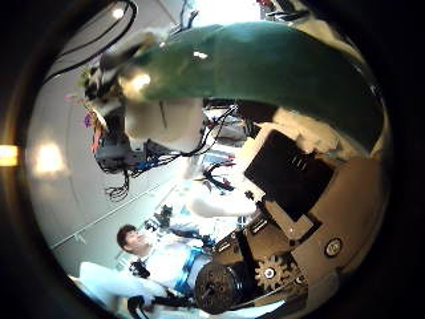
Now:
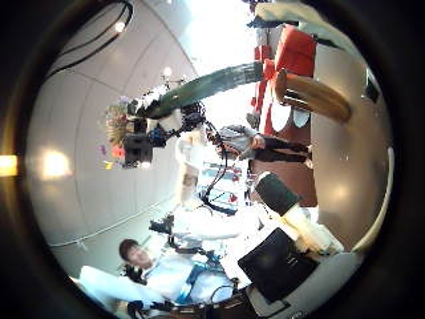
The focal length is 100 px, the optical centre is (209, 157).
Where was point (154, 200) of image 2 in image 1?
[150, 184]
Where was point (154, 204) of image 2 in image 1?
[151, 188]
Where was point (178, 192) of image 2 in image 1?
[177, 174]
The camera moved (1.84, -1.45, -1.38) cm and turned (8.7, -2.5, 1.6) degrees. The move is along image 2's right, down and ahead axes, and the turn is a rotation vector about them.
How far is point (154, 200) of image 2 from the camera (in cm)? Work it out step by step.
Same point in image 1: (150, 184)
Lens distortion: too large to triangulate
Depth ≈ 222.4 cm
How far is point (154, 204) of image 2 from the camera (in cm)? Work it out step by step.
Same point in image 1: (151, 188)
Lens distortion: too large to triangulate
Depth ≈ 221.9 cm
